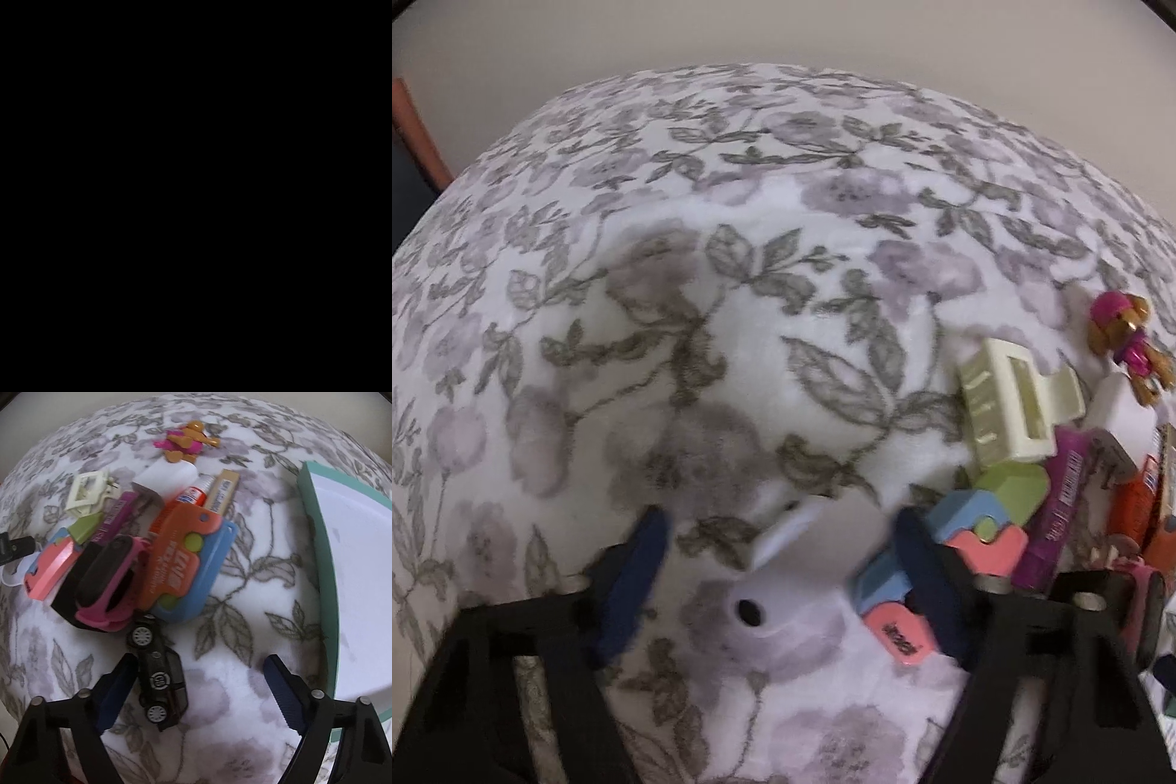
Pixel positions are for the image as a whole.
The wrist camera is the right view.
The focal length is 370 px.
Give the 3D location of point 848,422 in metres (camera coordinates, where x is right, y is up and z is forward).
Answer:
(0.028, -0.013, 0.157)

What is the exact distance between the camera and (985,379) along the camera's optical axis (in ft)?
0.46

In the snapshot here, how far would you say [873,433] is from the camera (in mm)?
155

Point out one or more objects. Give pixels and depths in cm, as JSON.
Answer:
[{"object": "purple tube", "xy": [1057, 513], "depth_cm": 12.7}, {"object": "floral blanket", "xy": [719, 289], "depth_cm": 18.7}, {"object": "pastel foam blocks", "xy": [984, 513], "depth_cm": 12.2}, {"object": "pink eraser", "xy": [900, 633], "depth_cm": 10.4}]

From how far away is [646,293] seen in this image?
0.19 meters

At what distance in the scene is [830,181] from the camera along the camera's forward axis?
21.8 cm

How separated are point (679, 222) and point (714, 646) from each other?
0.753ft

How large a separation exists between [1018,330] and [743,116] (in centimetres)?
29.4

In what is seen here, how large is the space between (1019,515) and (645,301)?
0.683 feet

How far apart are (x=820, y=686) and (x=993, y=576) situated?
0.08m

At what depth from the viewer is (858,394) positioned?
0.16 metres

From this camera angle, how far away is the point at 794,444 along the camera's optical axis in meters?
0.15

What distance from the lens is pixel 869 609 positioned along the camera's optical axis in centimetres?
11.0

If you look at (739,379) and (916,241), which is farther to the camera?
(916,241)

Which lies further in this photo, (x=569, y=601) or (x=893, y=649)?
(x=893, y=649)

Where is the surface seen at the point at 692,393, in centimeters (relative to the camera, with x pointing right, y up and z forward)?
(-4.1, 0.0, 16.4)

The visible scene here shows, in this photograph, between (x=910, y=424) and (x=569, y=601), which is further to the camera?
(x=910, y=424)

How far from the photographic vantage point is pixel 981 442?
0.14 metres
